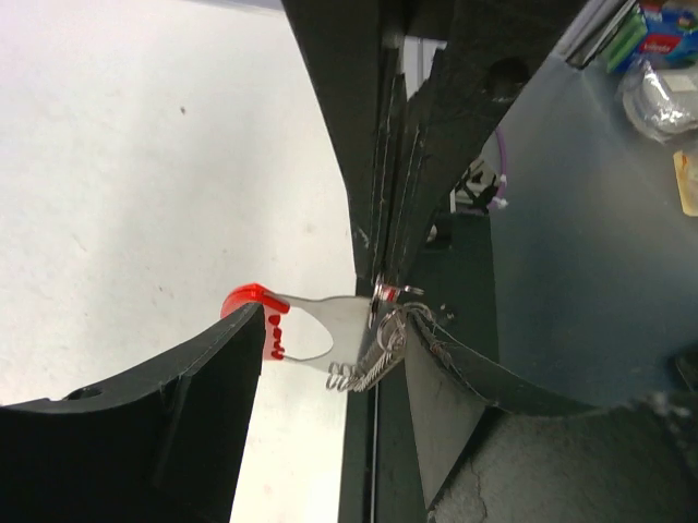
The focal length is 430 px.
From the viewpoint of this shot, is the spot at pixel 585,307 under 79 cm away?
Answer: Yes.
From the viewpoint of this shot, is the spot at pixel 621,242 under 30 cm away?
Answer: No.
From the viewpoint of this shot, is the spot at pixel 420,355 under 20 cm away?
Answer: Yes.
From the viewpoint of this shot, is the spot at pixel 316,234 under 20 cm away?
Answer: No.
From the viewpoint of this shot, is the spot at pixel 560,230 under 23 cm away?
Answer: No.
